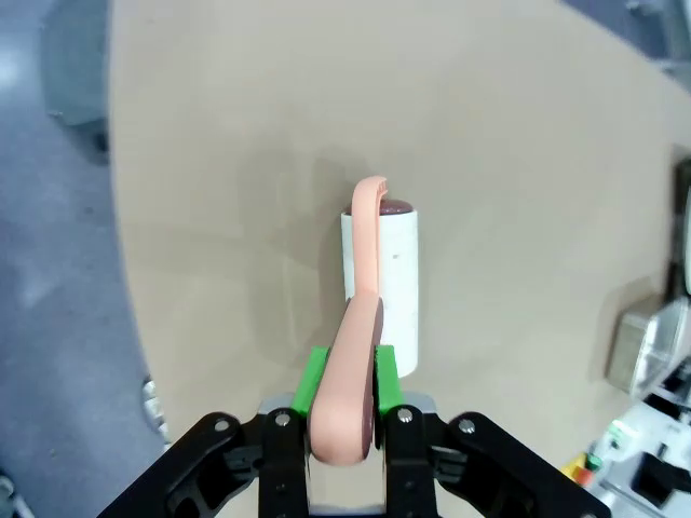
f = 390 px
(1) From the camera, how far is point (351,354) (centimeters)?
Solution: I'd say 13.6 cm.
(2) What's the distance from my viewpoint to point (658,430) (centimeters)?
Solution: The camera is 70.3 cm from point (658,430).
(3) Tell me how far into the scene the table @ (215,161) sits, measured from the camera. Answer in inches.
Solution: About 8.1 in from the camera.
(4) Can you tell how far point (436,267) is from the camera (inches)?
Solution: Looks like 11.1 in.
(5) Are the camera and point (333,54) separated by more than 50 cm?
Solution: nope
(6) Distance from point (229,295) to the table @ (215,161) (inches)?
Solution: My estimate is 3.1 in.
